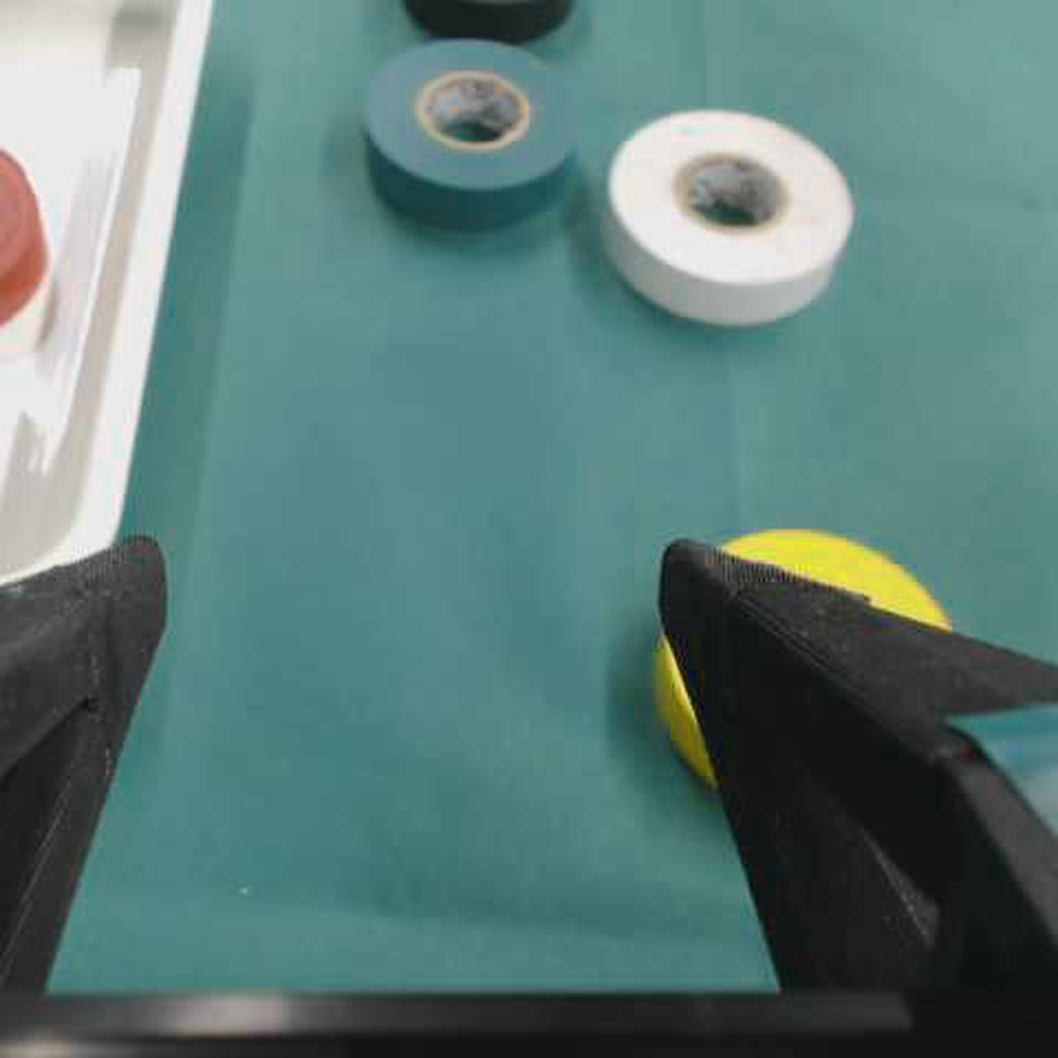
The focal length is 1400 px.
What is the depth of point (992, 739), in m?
0.097
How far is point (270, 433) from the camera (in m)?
0.406
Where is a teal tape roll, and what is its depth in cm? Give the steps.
Position in the image: (470, 122)
Edge pixels: (366, 134), (574, 134)
Apparent size = 574 - 366 = 208 px
True size ~ 6.7 cm
Distance from the camera = focal length * true size / apparent size = 1400 * 6.7 / 208 = 45.1 cm
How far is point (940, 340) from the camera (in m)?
0.436
